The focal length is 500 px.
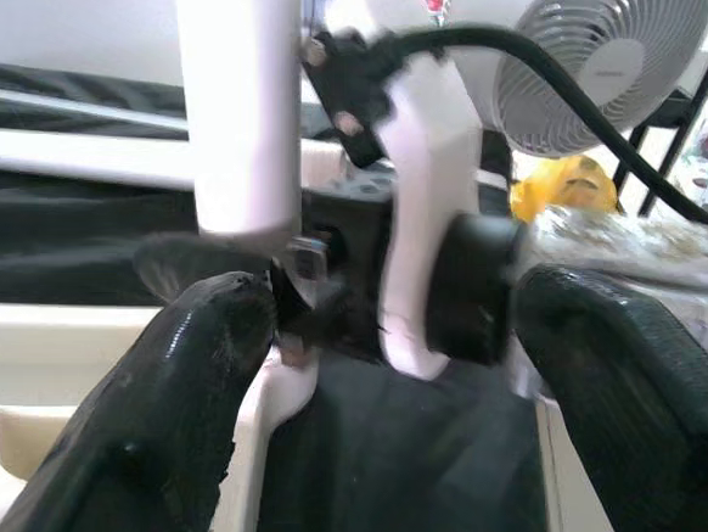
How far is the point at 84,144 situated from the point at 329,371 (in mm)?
306

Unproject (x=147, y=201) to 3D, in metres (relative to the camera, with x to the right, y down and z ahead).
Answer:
(-0.165, -0.052, 0.395)

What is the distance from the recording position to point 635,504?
67 mm

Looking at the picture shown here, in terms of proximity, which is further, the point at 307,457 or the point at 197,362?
the point at 307,457

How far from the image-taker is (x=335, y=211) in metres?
0.15

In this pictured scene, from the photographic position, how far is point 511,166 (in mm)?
553

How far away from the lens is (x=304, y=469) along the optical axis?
223mm

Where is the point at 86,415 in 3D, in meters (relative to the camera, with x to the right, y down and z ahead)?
(-0.033, 0.018, 0.060)

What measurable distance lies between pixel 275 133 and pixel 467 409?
0.569 ft

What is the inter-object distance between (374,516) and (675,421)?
174 mm

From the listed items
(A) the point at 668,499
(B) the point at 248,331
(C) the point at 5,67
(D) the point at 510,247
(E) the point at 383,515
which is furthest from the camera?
(C) the point at 5,67

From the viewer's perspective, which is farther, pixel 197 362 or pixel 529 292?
pixel 529 292

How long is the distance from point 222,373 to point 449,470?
18.4 centimetres

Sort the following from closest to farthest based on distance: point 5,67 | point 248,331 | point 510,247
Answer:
point 248,331, point 510,247, point 5,67

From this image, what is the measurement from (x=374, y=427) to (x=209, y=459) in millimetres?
185

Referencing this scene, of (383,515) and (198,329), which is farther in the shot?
(383,515)

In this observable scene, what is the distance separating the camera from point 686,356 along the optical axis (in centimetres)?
6.2

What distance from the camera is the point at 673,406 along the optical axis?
0.06 m

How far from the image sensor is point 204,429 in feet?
0.22

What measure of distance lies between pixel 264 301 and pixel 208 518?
40mm

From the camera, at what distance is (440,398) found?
0.26m

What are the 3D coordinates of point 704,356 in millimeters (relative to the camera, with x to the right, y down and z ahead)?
(45, 11, 62)

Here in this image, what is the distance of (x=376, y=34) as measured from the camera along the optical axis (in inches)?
5.04
